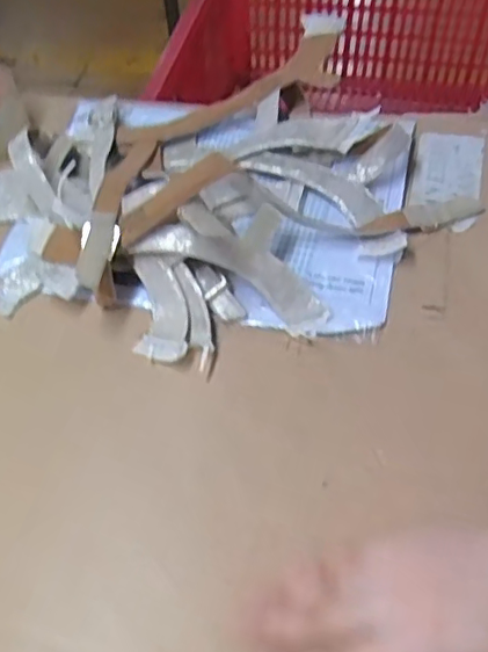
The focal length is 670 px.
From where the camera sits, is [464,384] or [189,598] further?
[464,384]

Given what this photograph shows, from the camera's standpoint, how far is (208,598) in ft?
1.171

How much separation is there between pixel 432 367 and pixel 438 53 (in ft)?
2.265

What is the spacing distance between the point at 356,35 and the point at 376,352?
68.9 centimetres

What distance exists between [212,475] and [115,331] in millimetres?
130

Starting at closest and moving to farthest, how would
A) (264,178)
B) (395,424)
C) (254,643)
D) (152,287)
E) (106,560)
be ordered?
1. (254,643)
2. (106,560)
3. (395,424)
4. (152,287)
5. (264,178)

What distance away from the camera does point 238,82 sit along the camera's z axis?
1.017m

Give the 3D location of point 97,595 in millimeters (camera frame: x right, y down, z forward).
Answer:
(-80, 148, 362)

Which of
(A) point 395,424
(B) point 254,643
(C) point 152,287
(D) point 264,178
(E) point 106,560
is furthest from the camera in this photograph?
(D) point 264,178

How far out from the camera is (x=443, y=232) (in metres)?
0.501

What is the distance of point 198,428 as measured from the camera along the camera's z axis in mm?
423

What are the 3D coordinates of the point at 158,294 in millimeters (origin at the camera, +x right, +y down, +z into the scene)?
(-61, -22, 468)

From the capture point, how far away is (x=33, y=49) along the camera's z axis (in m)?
2.042

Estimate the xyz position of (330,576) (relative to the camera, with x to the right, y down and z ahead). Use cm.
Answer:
(4.5, 13.0, 35.0)

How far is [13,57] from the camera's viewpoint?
6.753 feet

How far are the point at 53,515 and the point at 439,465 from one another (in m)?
0.231

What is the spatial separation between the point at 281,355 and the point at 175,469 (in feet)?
0.341

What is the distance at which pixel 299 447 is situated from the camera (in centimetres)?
40.9

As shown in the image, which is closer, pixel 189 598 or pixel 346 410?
pixel 189 598

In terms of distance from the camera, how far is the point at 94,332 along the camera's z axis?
0.470m

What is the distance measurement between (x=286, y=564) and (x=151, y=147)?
0.353 meters

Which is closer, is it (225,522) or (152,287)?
(225,522)

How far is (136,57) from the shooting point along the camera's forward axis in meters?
1.981
